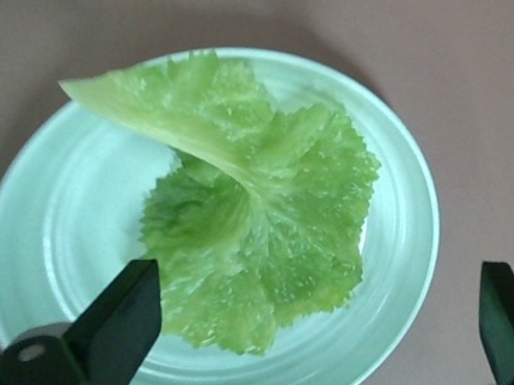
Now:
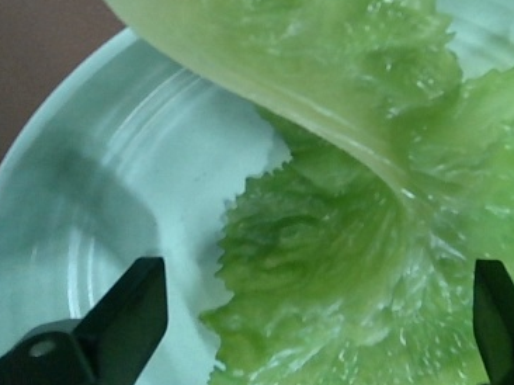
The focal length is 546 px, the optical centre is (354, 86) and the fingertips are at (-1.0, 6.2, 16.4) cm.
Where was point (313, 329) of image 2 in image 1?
[195, 265]
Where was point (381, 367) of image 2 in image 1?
[246, 293]
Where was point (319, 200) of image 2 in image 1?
[203, 190]
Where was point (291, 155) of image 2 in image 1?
[181, 163]
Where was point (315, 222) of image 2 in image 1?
[200, 204]
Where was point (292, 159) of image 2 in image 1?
[182, 166]
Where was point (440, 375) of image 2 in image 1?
[294, 303]
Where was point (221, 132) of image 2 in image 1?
[139, 151]
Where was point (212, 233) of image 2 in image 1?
[136, 214]
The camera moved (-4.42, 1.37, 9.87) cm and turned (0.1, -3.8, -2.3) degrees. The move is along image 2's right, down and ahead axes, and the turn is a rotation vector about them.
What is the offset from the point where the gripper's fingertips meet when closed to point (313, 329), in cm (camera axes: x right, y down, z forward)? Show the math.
Match in image 1: (195, 265)
Lens distortion: small
Corrected for the turn = (195, 265) rotated by (-0.1, 3.8, 2.3) degrees = (227, 257)
Shift in x = 227 - 313 = -86 px
Pixels from centre = 227 - 354 = -127 px
Depth = (focal length × move right - pixels from centre × move ahead) / shift = (546 × (-4.42) - (-127) × 9.87) / (-86) = (-2413.32 - (-1253.49)) / (-86) = -1159.83 / (-86) = 13.5 cm
Right of the camera = (x - centre x) × depth / focal length = (313 - 354) × 13.5 / 546 = -1.0 cm
Down from the camera = (y - centre y) × depth / focal length = (329 - 86) × 13.5 / 546 = 6.0 cm
From the fingertips = (right, down, depth) - fingertips = (-1.0, 6.0, 13.5) - (-1.0, 6.2, 16.4) = (0.0, -0.2, -2.9) cm
Between the fingers? maybe
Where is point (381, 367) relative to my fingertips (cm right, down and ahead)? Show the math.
Match in image 1: (246, 293)
Lens distortion: small
Corrected for the turn = (246, 293) rotated by (-0.1, 3.8, 2.3) degrees = (275, 288)
Shift in x = 275 - 381 = -106 px
Pixels from centre = 275 - 354 = -79 px
Depth = (focal length × move right - pixels from centre × move ahead) / shift = (546 × (-4.42) - (-79) × 9.87) / (-106) = (-2413.32 - (-779.73)) / (-106) = -1633.59 / (-106) = 15.4 cm
Right of the camera = (x - centre x) × depth / focal length = (381 - 354) × 15.4 / 546 = 0.8 cm
Down from the camera = (y - centre y) × depth / focal length = (367 - 86) × 15.4 / 546 = 7.9 cm
From the fingertips = (right, down, depth) - fingertips = (0.8, 7.9, 15.4) - (-1.0, 6.2, 16.4) = (1.8, 1.7, -1.0) cm
Between the fingers? maybe
